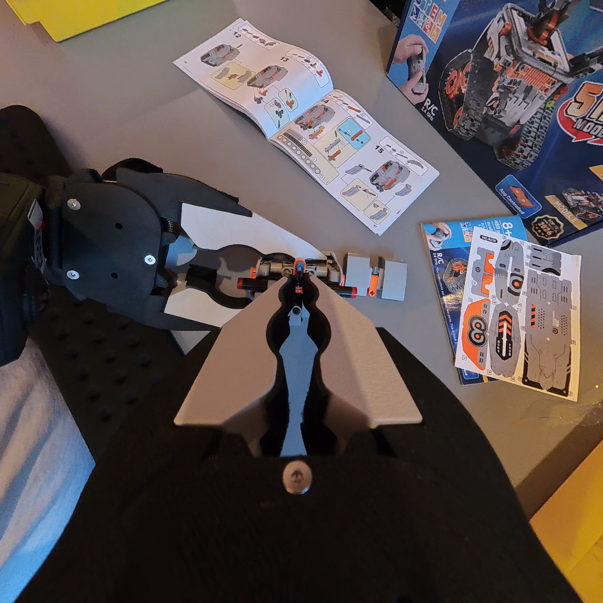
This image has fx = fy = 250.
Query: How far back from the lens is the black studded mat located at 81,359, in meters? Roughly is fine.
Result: 0.23 meters
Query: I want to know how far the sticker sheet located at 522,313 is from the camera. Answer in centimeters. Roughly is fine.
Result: 28 centimeters
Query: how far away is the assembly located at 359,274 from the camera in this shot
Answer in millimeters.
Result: 266 millimeters
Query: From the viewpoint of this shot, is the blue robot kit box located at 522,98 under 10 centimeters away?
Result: No
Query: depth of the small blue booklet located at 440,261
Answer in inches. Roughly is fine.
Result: 11 inches
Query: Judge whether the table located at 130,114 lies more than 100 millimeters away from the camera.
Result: Yes
